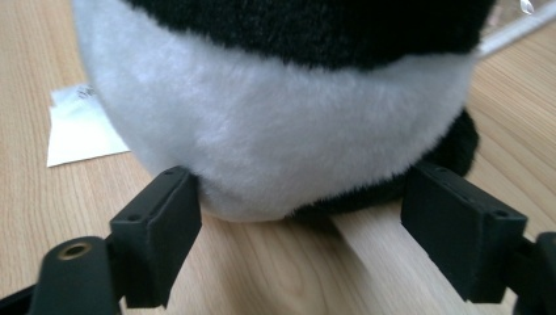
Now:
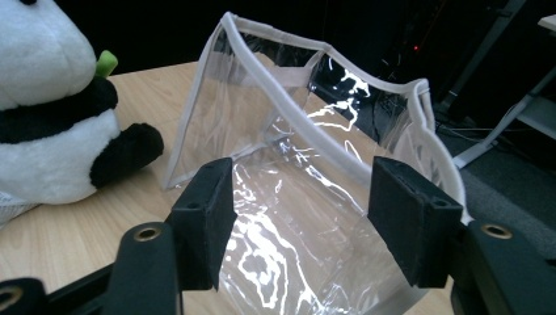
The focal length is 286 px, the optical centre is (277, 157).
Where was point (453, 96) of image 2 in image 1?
out of view
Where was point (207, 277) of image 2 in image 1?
on the gripper
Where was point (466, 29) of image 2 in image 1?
out of view
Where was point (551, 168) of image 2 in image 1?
out of view
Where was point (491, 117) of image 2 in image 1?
out of view
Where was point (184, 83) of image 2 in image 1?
out of view
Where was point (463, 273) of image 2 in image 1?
on the gripper
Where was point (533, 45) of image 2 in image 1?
out of view
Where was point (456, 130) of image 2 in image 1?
out of view
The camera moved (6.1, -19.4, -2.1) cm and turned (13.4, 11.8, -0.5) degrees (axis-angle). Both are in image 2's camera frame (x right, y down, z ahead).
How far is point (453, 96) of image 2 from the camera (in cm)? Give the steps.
Same point in image 1: out of view, so can't triangulate
Depth by eye ≈ 179.0 cm
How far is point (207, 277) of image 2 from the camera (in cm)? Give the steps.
Same point in image 1: it moves with the camera, so can't triangulate
Depth by eye ≈ 7.3 cm
